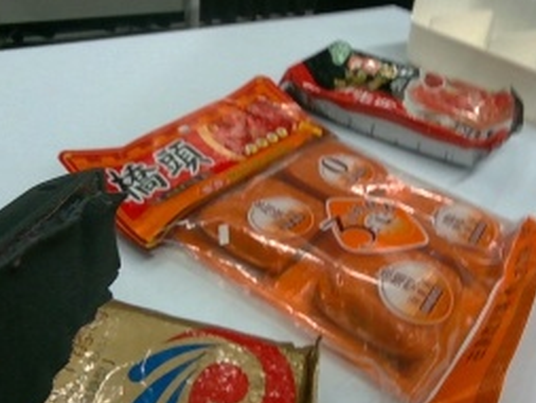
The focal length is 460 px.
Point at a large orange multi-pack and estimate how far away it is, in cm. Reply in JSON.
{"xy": [399, 270], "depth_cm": 22.1}
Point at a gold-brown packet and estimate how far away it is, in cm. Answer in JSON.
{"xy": [162, 368], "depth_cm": 16.3}
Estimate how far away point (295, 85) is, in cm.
39.3
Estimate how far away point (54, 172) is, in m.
0.291
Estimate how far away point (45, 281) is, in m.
0.064
